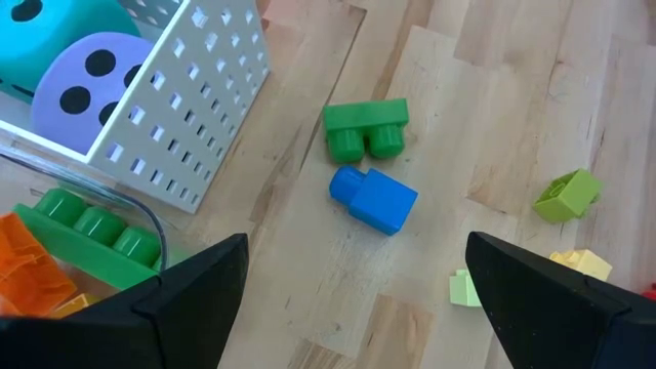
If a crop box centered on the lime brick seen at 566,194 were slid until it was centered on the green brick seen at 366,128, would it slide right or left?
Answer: left
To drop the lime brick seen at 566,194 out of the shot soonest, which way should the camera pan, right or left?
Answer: left
